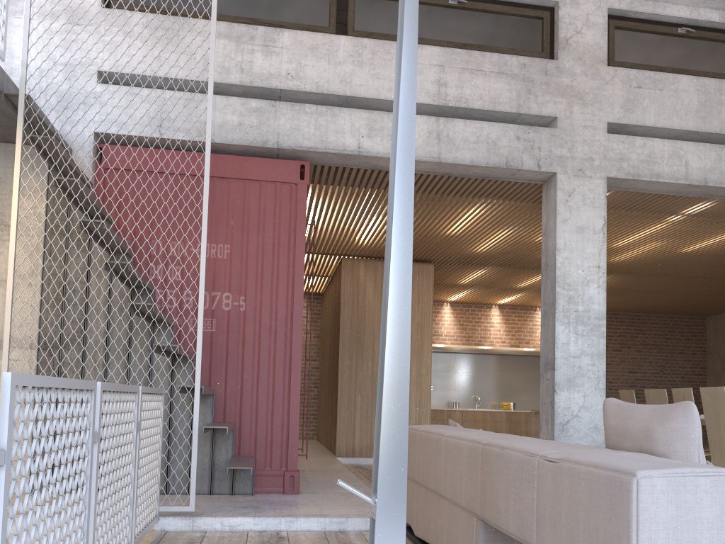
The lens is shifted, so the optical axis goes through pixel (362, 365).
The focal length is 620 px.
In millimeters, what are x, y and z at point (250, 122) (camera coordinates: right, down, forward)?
(-1024, -2221, 5667)

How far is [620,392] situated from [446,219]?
2968 millimetres

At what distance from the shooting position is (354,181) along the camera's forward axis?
6611 mm

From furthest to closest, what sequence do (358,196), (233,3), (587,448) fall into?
(358,196), (233,3), (587,448)

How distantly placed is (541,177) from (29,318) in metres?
4.96

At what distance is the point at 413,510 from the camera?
426cm

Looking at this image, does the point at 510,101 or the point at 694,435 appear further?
the point at 510,101

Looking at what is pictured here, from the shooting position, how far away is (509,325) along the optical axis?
46.8ft

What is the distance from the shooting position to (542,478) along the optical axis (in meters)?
2.26

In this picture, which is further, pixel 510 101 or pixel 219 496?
pixel 510 101

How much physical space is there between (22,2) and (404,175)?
538 centimetres

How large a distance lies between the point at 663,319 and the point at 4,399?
15466 mm

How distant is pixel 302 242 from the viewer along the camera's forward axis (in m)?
5.78

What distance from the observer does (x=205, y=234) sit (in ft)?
15.0

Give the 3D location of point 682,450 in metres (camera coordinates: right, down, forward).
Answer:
(1.07, 0.28, 2.07)

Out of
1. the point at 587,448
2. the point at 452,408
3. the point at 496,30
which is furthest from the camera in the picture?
the point at 452,408

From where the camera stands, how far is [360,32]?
5.94 metres

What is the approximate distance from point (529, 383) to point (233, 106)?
989cm

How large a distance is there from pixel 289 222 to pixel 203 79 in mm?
1480

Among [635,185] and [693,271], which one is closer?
[635,185]

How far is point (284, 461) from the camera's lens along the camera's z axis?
567 centimetres

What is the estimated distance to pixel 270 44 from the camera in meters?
5.73

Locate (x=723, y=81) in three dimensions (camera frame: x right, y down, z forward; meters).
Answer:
(3.73, -2.94, 6.42)
